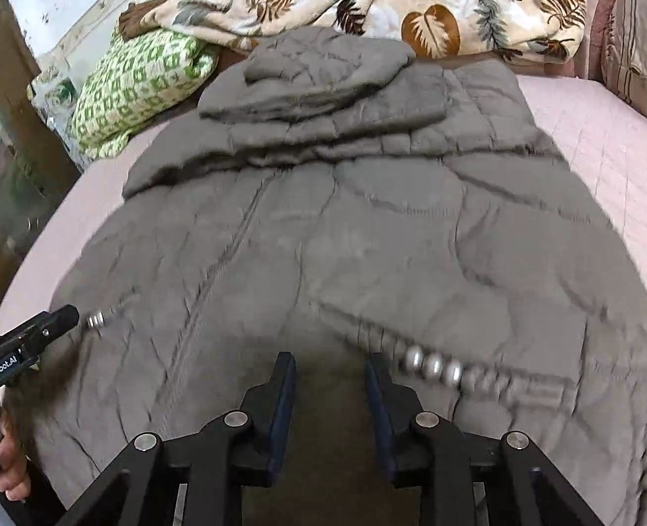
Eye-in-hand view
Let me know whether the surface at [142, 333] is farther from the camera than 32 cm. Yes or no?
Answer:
No.
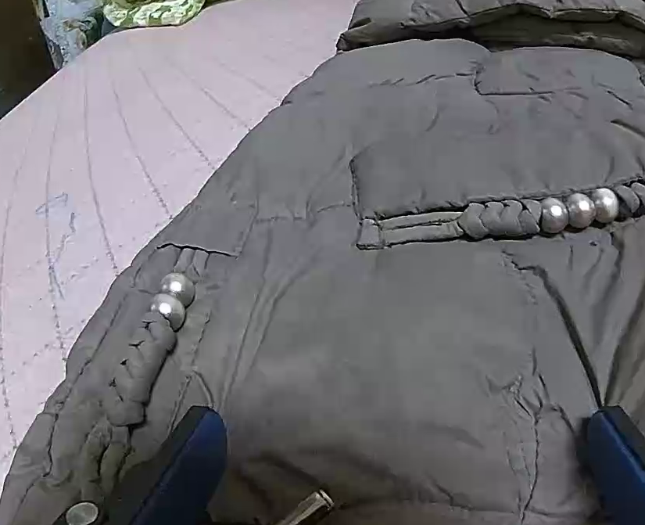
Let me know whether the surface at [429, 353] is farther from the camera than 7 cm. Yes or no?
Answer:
Yes.
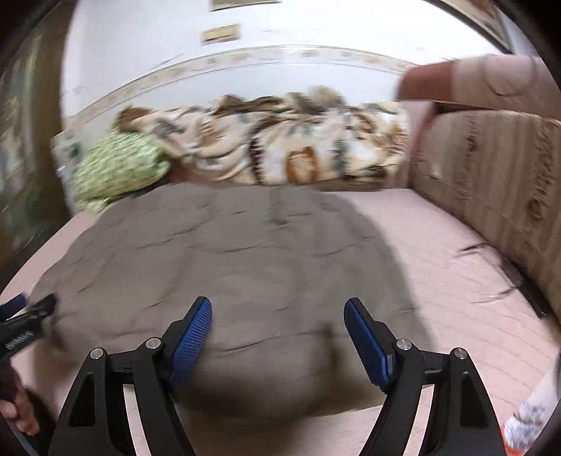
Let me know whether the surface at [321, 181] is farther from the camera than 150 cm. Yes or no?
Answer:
No.
